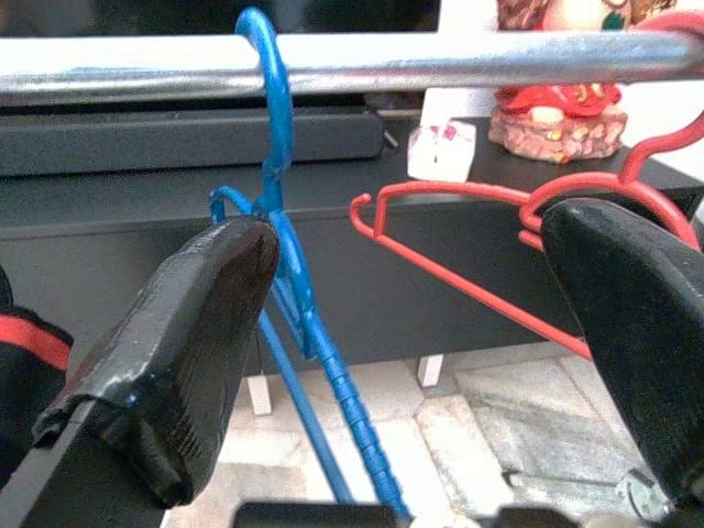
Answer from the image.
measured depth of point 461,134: 745 mm
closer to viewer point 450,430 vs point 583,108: point 583,108
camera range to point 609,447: 950 mm
